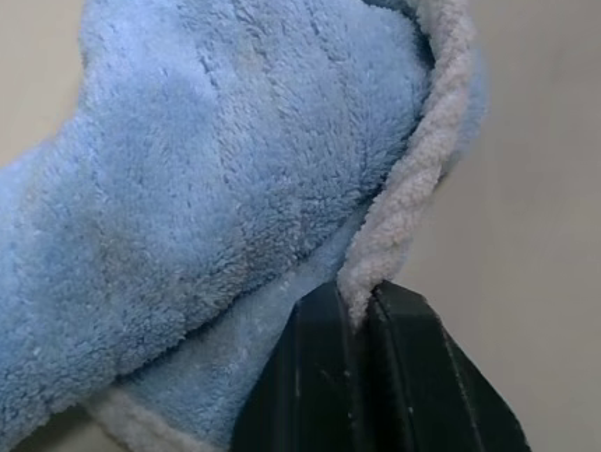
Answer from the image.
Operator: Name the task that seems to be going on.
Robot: Gripping and handling a cloth by its edge.
Operator: Please determine how far apart pixel 88,270 and the towel seen at 176,193 are.
Robot: roughly 1.9 centimeters
Operator: Can you tell how far the towel seen at 176,193 is from the camera?
Robot: The towel seen at 176,193 sits about 9.0 centimeters away.
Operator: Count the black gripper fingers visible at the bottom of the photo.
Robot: There are two black gripper fingers.
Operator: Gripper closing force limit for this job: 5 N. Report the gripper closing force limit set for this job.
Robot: 5 N
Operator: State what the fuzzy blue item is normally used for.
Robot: It is normally used for drying or wiping things.
